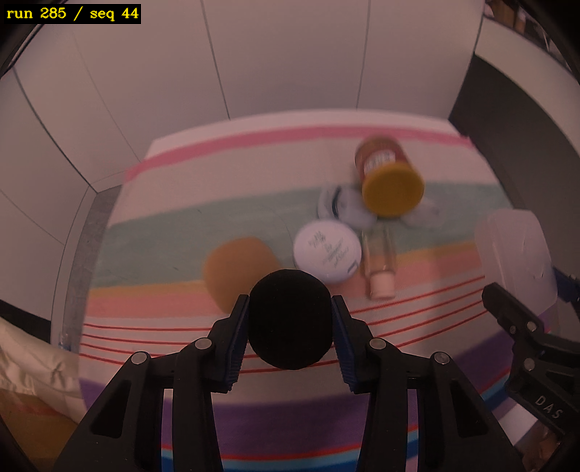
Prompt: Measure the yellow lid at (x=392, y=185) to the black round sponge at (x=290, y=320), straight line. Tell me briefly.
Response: Close to 133 mm.

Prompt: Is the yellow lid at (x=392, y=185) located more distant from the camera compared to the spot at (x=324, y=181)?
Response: Nope.

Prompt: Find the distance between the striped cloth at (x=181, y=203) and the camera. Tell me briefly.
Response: About 223 mm from the camera.

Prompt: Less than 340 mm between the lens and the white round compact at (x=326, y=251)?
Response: Yep.

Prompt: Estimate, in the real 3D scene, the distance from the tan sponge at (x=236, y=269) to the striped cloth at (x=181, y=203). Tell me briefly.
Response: It's about 110 mm.

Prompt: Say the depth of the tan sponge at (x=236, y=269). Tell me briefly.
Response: That's 176 mm.

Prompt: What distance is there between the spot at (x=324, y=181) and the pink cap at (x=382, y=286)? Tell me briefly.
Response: I'd say 123 mm.

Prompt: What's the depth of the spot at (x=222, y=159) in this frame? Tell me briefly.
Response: 249 mm, roughly.

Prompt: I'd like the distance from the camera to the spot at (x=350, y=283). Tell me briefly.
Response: That's 178 mm.

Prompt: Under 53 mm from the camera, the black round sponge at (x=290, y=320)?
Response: Nope.

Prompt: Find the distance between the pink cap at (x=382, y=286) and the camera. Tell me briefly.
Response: It's roughly 163 mm from the lens.

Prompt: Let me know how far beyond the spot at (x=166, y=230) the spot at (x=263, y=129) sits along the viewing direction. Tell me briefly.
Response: By about 63 mm.

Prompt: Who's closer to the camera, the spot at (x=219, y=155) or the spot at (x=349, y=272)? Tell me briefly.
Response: The spot at (x=349, y=272), by the look of it.

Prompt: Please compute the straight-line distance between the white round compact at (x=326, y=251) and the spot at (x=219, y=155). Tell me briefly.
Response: Around 182 mm, point to point.

